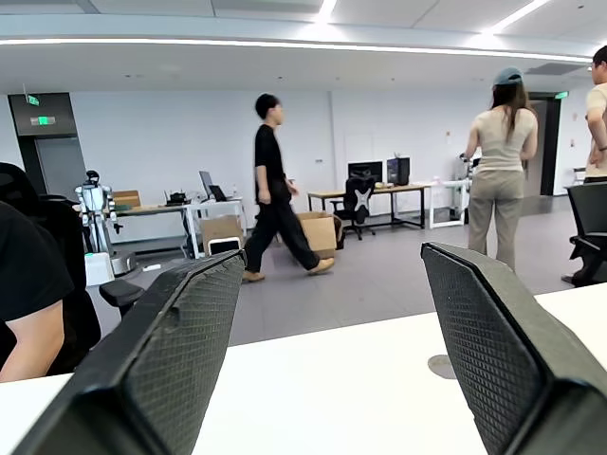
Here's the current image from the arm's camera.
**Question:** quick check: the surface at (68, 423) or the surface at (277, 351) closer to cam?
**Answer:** The surface at (68, 423).

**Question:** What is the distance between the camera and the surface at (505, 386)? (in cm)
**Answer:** Roughly 5.7 cm.

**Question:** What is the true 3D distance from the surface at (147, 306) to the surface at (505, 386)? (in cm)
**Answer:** Roughly 7.5 cm.

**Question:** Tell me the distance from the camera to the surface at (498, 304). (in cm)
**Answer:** Roughly 6.1 cm.

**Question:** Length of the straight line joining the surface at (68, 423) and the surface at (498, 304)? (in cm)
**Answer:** Roughly 8.0 cm.

